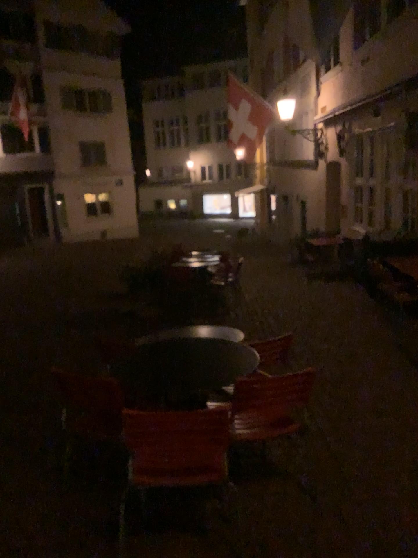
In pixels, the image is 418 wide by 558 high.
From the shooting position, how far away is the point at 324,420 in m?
3.41

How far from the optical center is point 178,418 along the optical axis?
1.88 metres

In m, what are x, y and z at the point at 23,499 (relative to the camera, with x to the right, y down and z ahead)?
(-1.00, 1.23, 2.55)

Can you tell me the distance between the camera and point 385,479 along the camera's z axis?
8.71ft

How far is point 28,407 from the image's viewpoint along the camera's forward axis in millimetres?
3744

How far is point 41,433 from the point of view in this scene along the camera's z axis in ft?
10.8

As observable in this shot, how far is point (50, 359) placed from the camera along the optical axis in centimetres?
494

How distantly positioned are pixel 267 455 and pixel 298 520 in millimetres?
638

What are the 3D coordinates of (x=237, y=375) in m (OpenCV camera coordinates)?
(0.15, 0.51, 2.36)

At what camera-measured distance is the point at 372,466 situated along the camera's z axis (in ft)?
9.17

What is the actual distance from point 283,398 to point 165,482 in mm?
724

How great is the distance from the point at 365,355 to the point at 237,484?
2528 mm

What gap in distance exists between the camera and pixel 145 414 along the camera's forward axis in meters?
1.88

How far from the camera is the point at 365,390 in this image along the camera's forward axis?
390 cm

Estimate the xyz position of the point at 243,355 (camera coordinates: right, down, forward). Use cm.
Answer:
(19, 45, 255)
